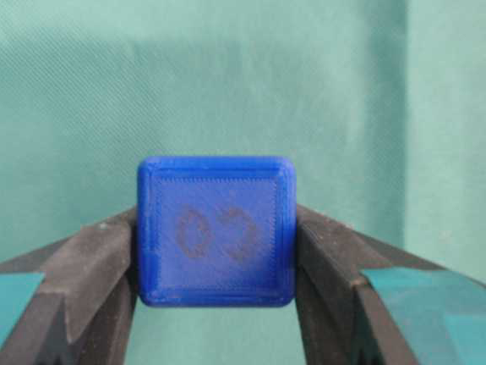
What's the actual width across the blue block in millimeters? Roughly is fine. 39
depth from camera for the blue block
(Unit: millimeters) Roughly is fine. 132
